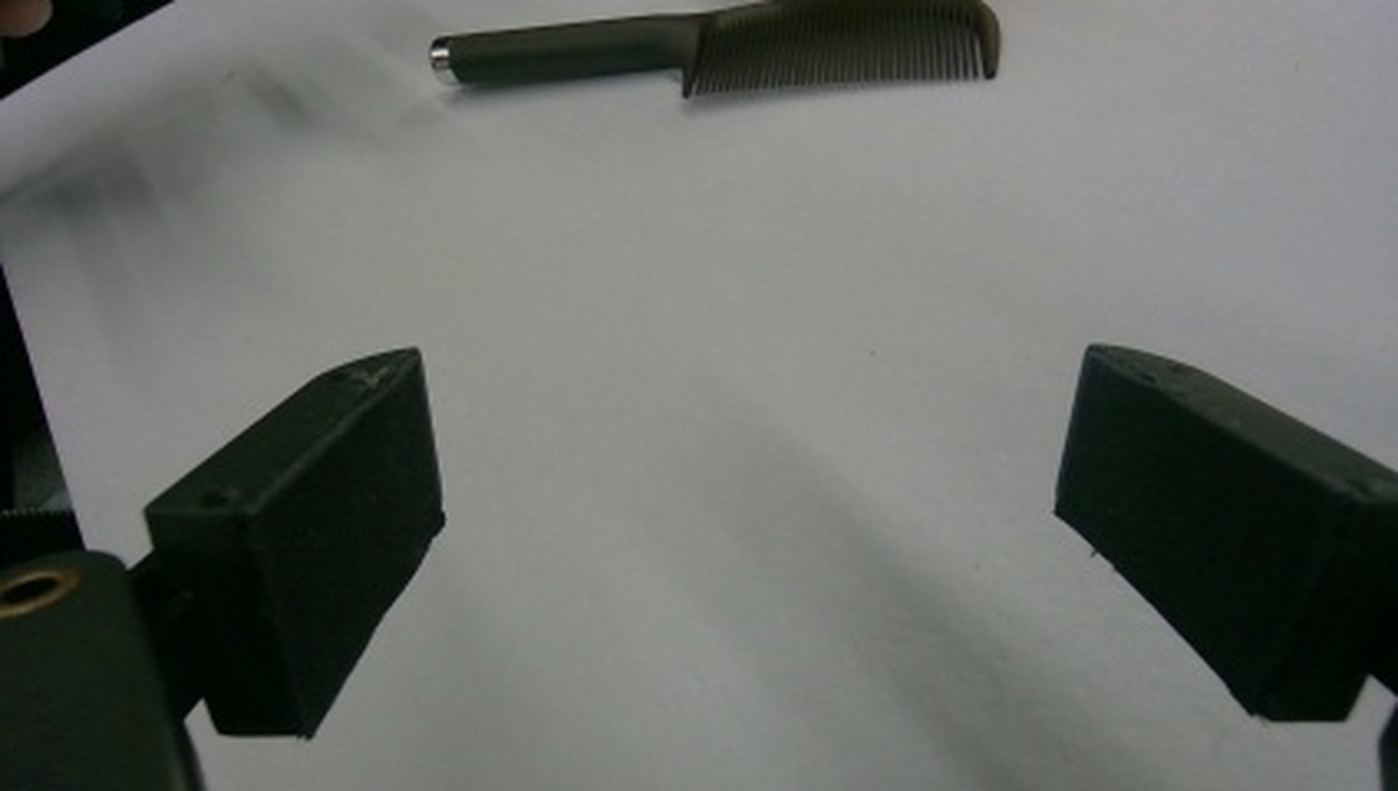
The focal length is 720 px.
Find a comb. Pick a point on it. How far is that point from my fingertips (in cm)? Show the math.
Where the fingertips would meet: at (754, 436), depth ≈ 11.2 cm
Comb: at (727, 47), depth ≈ 25.9 cm
Forward = object depth - fingertip depth = 25.9 - 11.2 = 14.7 cm
Right of the fingertips ≈ 0.2 cm
Down from the fingertips ≈ -13.3 cm
Distance = √(forward² + right² + down²) = √(14.7² + 0.2² + (-13.3)²) = 19.8 cm
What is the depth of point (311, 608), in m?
0.069
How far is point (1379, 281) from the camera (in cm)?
15.8
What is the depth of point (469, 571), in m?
0.173
